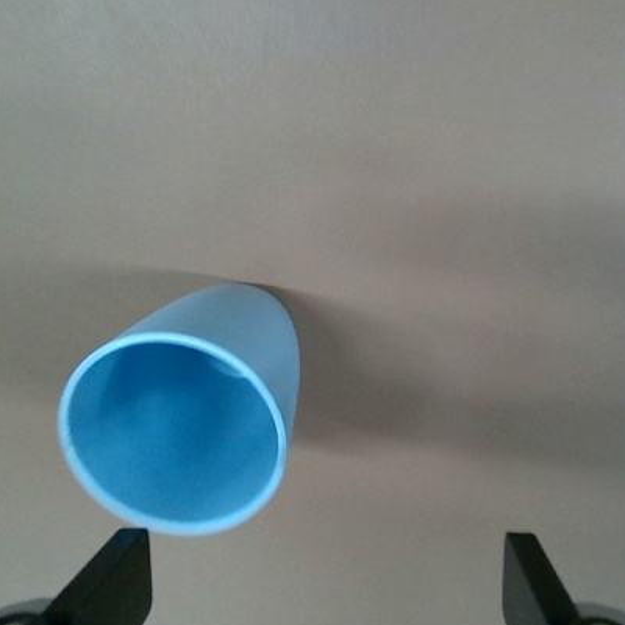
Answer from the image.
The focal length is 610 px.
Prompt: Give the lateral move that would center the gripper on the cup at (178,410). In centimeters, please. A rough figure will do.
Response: My estimate is 8 cm to the left.

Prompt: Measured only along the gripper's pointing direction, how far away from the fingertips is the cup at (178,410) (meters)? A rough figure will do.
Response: It's 0.11 m.

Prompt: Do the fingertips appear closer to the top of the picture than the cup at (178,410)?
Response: No.

